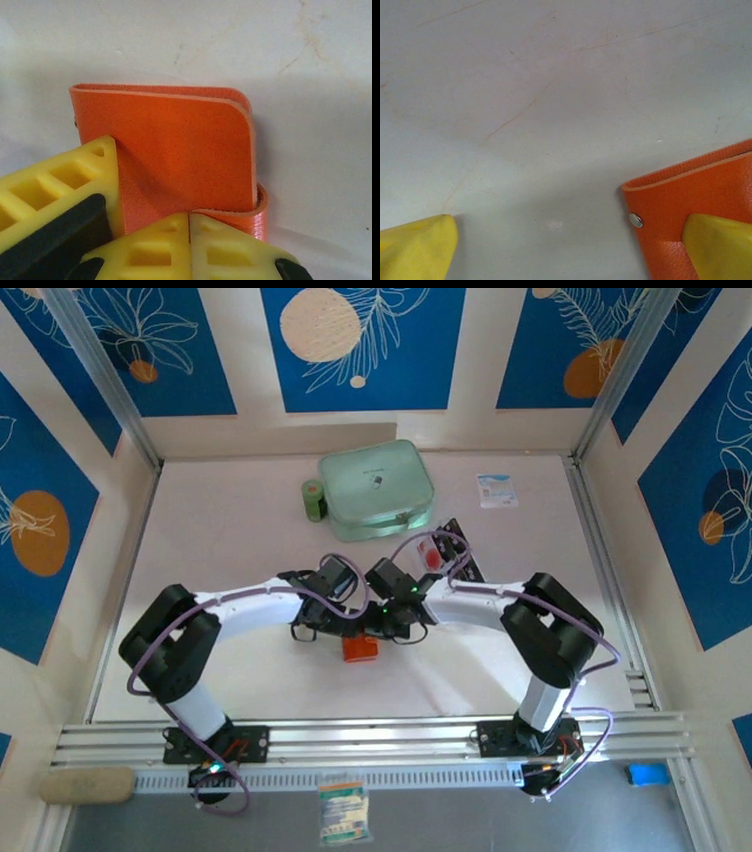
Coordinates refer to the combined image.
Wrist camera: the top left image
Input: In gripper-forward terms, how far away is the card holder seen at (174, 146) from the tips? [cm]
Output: approx. 0.8cm
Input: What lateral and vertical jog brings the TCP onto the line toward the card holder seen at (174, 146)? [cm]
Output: 0.5cm to the left; 2.7cm up
